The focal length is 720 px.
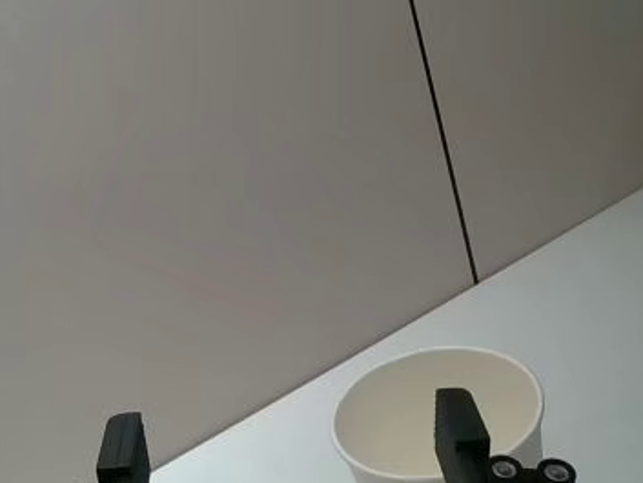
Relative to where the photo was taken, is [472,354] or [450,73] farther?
[450,73]

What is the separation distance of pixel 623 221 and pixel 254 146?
0.377 metres

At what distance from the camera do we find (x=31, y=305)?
456 millimetres

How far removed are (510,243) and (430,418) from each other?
1.121ft

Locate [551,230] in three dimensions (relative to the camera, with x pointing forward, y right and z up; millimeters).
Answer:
(691, 213, 12)

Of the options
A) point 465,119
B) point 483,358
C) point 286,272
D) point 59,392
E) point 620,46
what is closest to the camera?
point 483,358

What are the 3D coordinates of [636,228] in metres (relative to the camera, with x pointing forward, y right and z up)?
(0.672, 0.284, 0.013)

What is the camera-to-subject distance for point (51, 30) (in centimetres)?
42.4

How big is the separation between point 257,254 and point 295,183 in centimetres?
6.0

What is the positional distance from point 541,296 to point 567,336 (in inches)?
2.44

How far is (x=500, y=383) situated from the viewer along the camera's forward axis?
335 mm

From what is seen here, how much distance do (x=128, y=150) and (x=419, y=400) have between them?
0.248m

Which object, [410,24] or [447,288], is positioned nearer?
[410,24]

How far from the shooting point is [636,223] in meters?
0.683

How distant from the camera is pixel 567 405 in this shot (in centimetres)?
48.2

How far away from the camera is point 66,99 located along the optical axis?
438 mm

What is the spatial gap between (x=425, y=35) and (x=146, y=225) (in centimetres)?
26.8

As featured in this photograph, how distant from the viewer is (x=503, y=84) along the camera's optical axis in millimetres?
622

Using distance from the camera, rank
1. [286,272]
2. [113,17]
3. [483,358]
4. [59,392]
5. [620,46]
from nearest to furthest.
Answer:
[483,358], [113,17], [59,392], [286,272], [620,46]

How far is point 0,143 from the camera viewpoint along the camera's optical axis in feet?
1.388

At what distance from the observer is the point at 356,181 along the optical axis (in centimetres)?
56.6

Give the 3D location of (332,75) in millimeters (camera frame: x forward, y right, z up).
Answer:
(534, 8, 125)

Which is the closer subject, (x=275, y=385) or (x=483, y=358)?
(x=483, y=358)
